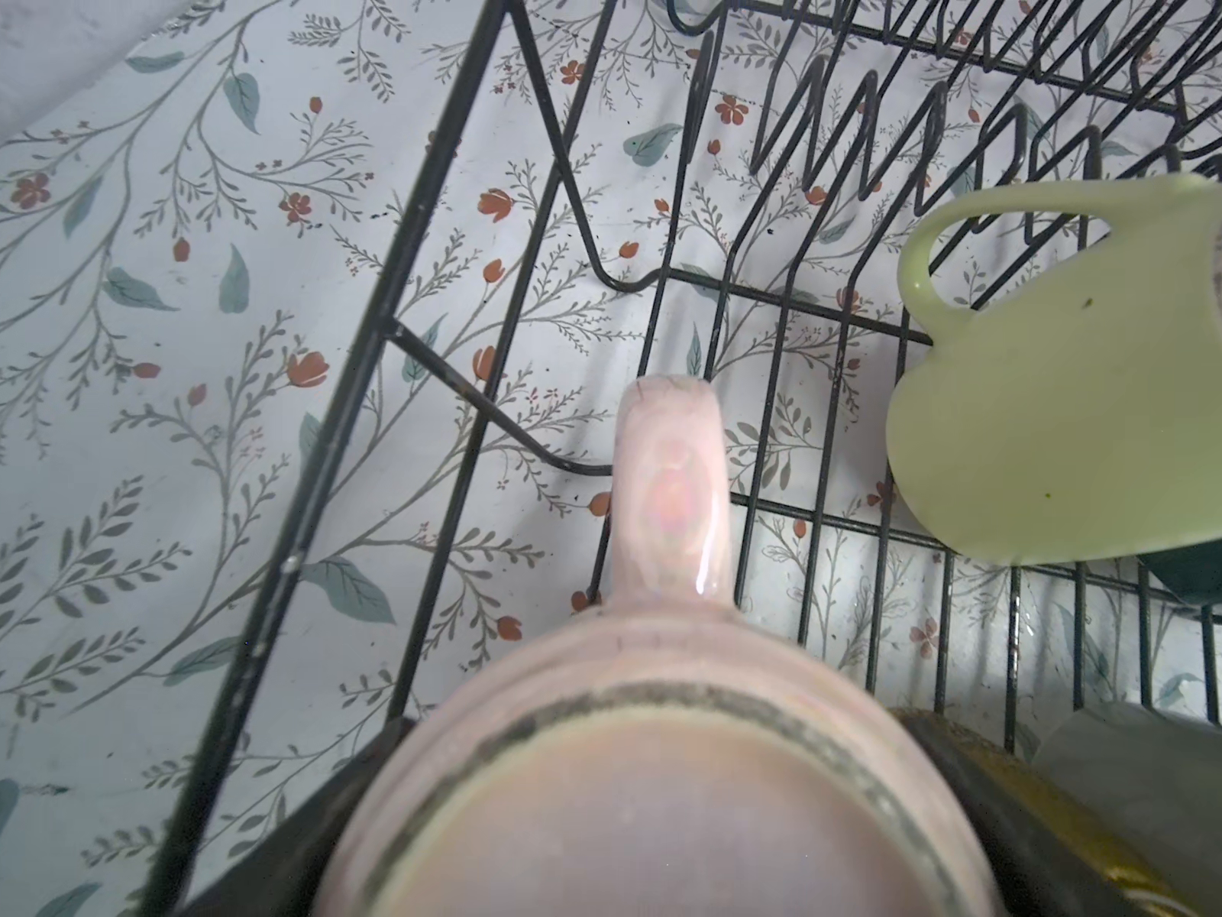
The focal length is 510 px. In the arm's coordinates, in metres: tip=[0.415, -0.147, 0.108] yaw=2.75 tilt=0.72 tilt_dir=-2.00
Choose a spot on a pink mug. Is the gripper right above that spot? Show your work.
Pink mug: pixel (666, 793)
Spot straight below the gripper: (661, 750)
Offset right in the image ~ -0.001 m
Offset up in the image ~ 0.005 m (measured parallel to the ground, though from here the point appears below the landing spot)
Image right, in the arm's axes = (cos(yaw), sin(yaw)) = (cos(2.75), sin(2.75)) = (-0.924, 0.382)
Image up, in the arm's axes = (-sin(yaw), cos(yaw)) = (-0.382, -0.924)
Move = offset right * image right + offset up * image up = -0.001 * (-0.924, 0.382) + 0.005 * (-0.382, -0.924) = (-0.001, -0.005) m
New position = tip + move = (0.415, -0.147) + (-0.001, -0.005) = (0.414, -0.152) m
Length of the move = sqrt((-0.001)**2 + (-0.005)**2) = 0.005 m
Lined up (within 0.02 m)? 0.005 < 0.02, so yes
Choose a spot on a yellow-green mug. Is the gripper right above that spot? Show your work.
Yellow-green mug: pixel (1126, 380)
Spot straight below the gripper: (661, 750)
Offset right in the image ~ 0.101 m
Offset up in the image ~ 0.067 m
Image right, in the arm's axes = (cos(yaw), sin(yaw)) = (cos(2.75), sin(2.75)) = (-0.924, 0.382)
Image up, in the arm's axes = (-sin(yaw), cos(yaw)) = (-0.382, -0.924)
Move = offset right * image right + offset up * image up = 0.101 * (-0.924, 0.382) + 0.067 * (-0.382, -0.924) = (-0.119, -0.023) m
New position = tip + move = (0.415, -0.147) + (-0.119, -0.023) = (0.296, -0.170) m
Length of the move = sqrt((-0.119)**2 + (-0.023)**2) = 0.121 m
Lined up (within 0.02 m)? 0.121 >= 0.02, so no
